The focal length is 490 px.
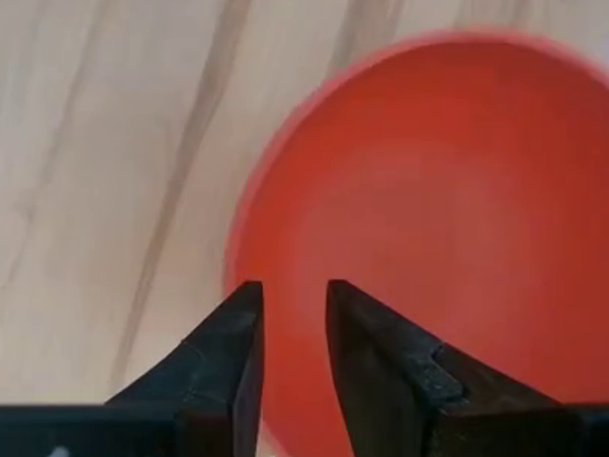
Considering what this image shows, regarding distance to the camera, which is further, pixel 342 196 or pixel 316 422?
pixel 342 196

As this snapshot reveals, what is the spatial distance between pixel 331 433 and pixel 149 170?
117mm

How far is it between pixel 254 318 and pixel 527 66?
122 mm

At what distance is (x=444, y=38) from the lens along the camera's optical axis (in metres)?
0.143

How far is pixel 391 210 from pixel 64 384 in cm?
14.9

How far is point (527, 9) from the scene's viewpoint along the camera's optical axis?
0.735 feet

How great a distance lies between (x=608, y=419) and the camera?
0.120 ft

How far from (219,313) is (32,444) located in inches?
2.10

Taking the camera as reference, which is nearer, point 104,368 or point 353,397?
point 353,397

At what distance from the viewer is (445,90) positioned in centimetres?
17.2

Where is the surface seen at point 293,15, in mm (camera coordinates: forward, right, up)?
(199, -5, 86)

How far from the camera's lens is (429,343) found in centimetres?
7.6

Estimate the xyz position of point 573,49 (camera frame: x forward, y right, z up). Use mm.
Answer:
(231, 120, 80)

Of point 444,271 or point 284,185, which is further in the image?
point 444,271

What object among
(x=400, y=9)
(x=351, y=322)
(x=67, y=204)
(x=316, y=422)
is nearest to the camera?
(x=351, y=322)

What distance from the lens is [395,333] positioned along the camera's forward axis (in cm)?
7.9

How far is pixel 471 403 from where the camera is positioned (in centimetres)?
5.9

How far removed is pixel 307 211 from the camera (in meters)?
0.196

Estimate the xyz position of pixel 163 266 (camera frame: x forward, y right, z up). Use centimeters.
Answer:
(19.4, -5.7, -1.5)

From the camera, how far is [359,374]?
0.083 metres

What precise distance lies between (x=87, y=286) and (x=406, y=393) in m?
0.157

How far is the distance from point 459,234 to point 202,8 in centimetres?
13.9

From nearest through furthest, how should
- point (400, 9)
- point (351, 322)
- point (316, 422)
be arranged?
1. point (351, 322)
2. point (316, 422)
3. point (400, 9)
